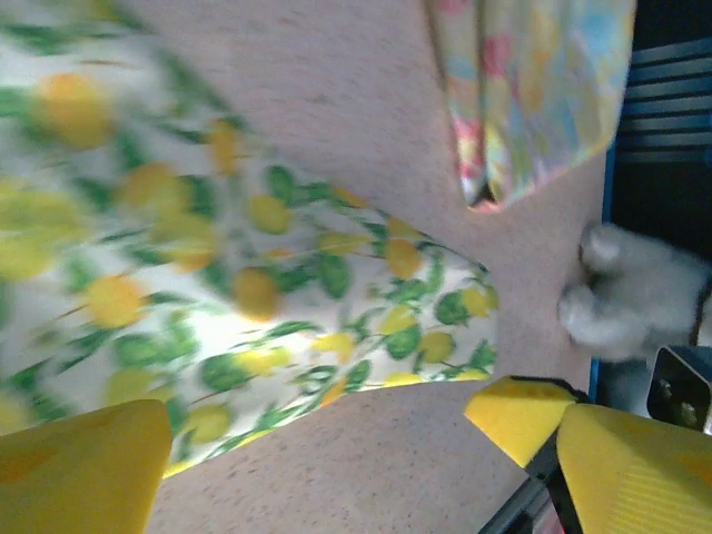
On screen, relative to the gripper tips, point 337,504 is lower.
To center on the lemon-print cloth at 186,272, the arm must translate left.
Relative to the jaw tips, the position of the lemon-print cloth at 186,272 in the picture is higher.
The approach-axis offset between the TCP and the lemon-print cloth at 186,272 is 7.3 centimeters.
